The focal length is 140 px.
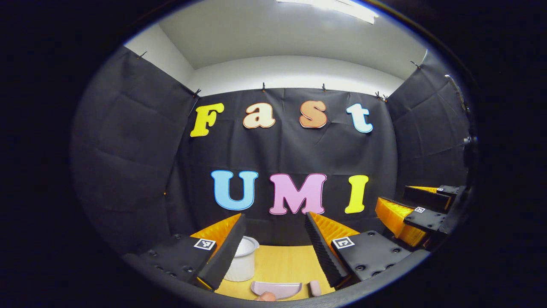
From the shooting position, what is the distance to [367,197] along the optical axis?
55.1 centimetres

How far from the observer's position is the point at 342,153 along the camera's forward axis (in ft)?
1.971

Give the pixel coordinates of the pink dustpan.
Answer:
(276, 288)

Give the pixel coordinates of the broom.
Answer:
(315, 287)

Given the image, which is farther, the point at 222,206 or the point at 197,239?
the point at 222,206

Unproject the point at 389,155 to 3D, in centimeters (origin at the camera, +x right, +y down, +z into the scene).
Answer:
(64.0, -1.4, 55.7)

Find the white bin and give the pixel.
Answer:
[243,259]

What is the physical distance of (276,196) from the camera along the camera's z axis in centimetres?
61.2

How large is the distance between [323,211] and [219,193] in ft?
1.737

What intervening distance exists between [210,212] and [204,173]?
0.256m

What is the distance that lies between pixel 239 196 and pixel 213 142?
0.354 m

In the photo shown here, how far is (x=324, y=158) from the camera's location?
0.611 metres

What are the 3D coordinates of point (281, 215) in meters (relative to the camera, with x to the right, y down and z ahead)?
(0.037, 0.314, 0.596)

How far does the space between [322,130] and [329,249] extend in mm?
641

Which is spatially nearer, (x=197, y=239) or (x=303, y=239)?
(x=197, y=239)

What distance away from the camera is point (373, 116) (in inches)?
23.72

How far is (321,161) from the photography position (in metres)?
0.610

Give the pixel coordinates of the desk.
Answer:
[277,263]

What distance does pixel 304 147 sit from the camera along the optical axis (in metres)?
0.629

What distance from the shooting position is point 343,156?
598mm
